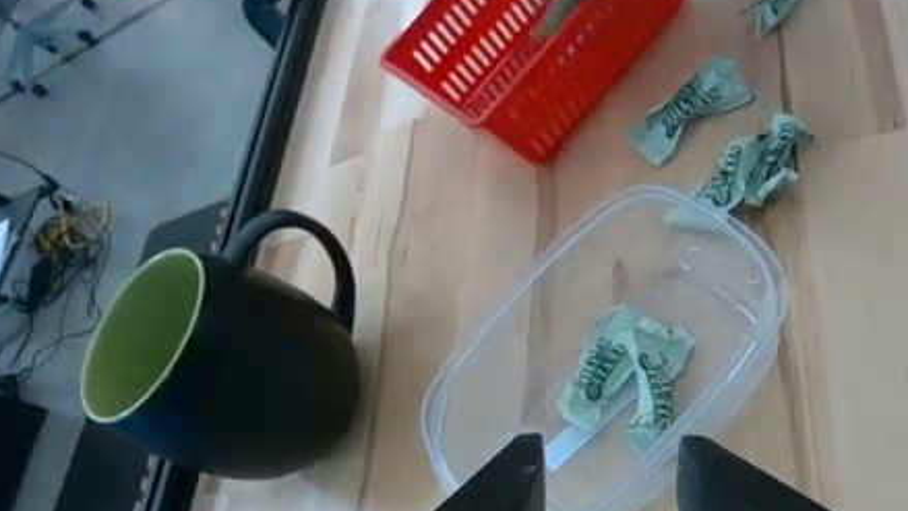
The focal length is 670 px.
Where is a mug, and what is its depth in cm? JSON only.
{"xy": [222, 375], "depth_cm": 28.5}
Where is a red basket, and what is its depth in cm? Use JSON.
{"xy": [520, 85], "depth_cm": 31.8}
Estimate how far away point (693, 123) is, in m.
0.325
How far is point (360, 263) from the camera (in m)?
0.409
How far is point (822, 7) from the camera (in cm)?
31.6
